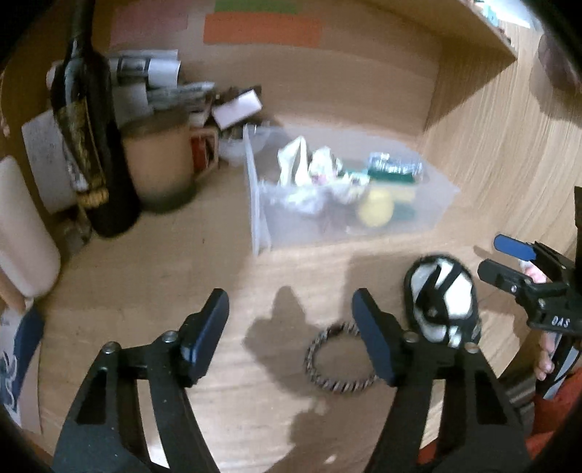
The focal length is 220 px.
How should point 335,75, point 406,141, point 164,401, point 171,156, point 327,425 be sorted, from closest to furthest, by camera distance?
point 164,401, point 327,425, point 171,156, point 335,75, point 406,141

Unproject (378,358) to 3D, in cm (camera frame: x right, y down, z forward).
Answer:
(3.4, 4.8, 7.3)

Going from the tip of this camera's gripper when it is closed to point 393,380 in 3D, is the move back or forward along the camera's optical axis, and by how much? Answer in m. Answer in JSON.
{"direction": "back", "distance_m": 0.072}

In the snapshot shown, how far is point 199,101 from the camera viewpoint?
0.235m

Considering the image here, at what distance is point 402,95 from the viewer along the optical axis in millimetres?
391

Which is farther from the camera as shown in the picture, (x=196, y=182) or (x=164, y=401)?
(x=196, y=182)

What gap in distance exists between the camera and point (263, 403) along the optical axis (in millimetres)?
119

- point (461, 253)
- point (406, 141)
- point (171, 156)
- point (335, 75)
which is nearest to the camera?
point (171, 156)

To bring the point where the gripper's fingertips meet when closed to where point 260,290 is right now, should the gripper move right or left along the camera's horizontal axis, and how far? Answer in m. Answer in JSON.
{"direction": "left", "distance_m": 0.026}

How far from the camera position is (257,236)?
7.76 inches

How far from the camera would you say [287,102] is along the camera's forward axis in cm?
36.6

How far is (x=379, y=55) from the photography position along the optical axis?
318 millimetres

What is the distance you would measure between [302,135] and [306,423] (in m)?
0.322

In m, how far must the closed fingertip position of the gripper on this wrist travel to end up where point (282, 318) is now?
0.050

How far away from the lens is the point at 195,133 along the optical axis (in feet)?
0.732

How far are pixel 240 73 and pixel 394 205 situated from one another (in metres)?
0.327

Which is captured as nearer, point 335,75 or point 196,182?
point 196,182

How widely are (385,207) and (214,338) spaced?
0.197 meters

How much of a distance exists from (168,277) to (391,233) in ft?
0.818

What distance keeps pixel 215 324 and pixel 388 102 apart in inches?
20.49

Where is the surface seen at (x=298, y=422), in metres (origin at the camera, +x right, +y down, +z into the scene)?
(0.005, 0.123, 0.110)

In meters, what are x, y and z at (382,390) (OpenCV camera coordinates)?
(0.067, 0.115, 0.128)

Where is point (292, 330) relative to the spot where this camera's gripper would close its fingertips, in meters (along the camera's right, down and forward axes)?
(0.001, 0.038, 0.032)

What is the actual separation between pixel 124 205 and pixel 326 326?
0.247 m

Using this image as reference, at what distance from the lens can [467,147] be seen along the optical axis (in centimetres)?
34.6

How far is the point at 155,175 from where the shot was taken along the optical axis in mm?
207

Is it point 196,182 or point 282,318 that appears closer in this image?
point 282,318
